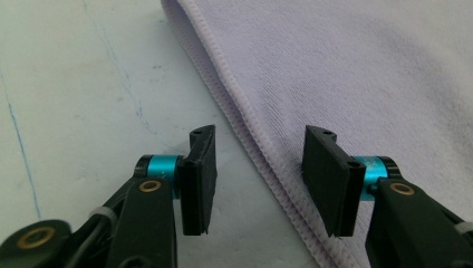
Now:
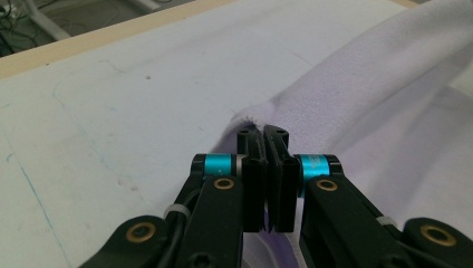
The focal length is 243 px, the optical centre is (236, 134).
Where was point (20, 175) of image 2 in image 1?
[7, 120]
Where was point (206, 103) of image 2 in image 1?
[323, 30]
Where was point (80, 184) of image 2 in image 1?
[100, 153]
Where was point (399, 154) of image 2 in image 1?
out of view
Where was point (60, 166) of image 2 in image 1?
[71, 114]
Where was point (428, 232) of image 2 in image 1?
on the gripper
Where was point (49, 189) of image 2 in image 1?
[49, 153]
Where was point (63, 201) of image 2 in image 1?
[68, 181]
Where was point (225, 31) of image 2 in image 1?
out of view
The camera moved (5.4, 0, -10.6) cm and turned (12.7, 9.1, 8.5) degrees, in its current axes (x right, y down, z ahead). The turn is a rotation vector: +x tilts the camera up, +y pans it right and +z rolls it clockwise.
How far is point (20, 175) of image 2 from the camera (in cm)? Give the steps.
Match in image 1: (7, 120)
Lens distortion: small
With the camera's turn undone = (7, 120) rotated by (-12.7, -9.1, -8.5) degrees = (-84, 222)
Disparity in x = -84 - 20 = -104 px
Pixels from centre = -84 - 236 = -320 px
Depth = (focal length * move right - pixels from centre * move ahead) / disparity = (243 * 5.4 - (-320) * (-10.6)) / (-104) = (1312.2 - 3392) / (-104) = -2079.8 / (-104) = 20.0 cm
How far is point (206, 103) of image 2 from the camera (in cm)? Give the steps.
Match in image 1: (323, 30)
Lens distortion: small
With the camera's turn undone = (323, 30) rotated by (-12.7, -9.1, -8.5) degrees = (266, 84)
Disparity in x = 266 - 206 = 60 px
Pixels from centre = 266 - 236 = 30 px
Depth = (focal length * move right - pixels from centre * move ahead) / disparity = (243 * 5.4 - 30 * (-10.6)) / 60 = (1312.2 - (-318)) / 60 = 1630.2 / 60 = 27.2 cm
